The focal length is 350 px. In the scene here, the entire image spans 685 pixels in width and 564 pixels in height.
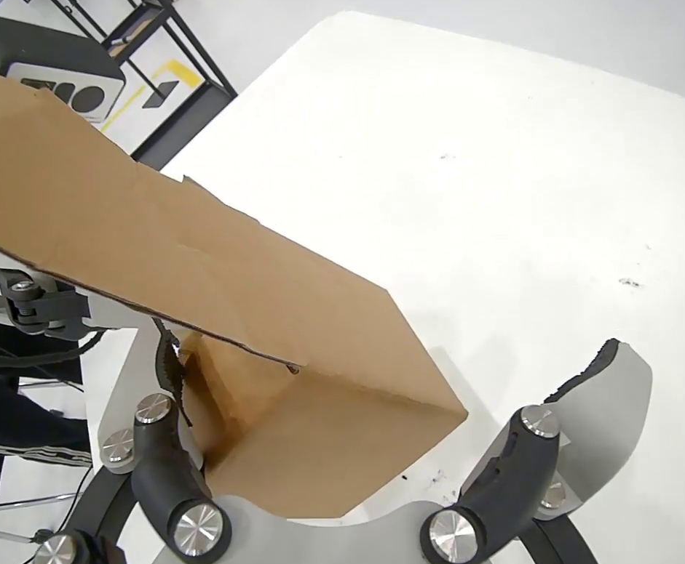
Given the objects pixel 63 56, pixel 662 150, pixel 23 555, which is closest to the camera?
pixel 63 56

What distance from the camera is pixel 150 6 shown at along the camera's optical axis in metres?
1.062

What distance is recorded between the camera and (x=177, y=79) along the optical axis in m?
2.188

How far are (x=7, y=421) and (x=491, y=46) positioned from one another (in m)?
1.088

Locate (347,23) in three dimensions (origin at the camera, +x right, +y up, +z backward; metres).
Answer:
(0.004, 0.369, -0.501)

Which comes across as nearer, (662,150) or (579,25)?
(662,150)

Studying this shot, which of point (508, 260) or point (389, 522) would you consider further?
point (508, 260)

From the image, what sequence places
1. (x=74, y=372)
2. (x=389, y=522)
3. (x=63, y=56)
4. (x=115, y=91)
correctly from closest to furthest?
1. (x=389, y=522)
2. (x=63, y=56)
3. (x=115, y=91)
4. (x=74, y=372)

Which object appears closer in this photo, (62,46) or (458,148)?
(62,46)

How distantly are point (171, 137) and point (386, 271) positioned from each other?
1.211 metres

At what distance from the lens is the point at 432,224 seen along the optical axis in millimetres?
291

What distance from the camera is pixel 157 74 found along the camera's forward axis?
2.391m

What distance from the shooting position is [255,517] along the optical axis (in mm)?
60

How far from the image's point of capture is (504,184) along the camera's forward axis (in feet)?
0.911

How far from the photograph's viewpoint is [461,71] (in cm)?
35.5

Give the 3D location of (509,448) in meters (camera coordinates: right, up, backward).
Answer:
(0.034, -0.035, -0.071)

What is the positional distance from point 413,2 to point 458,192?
6.019 feet

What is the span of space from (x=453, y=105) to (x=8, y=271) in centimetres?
35.8

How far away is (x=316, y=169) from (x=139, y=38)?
999mm

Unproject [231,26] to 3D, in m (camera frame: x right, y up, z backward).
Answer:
(-0.772, 1.758, -2.409)

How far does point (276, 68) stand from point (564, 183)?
17.92 inches

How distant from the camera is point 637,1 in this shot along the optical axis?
1.074 meters

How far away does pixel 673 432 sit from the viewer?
168 millimetres
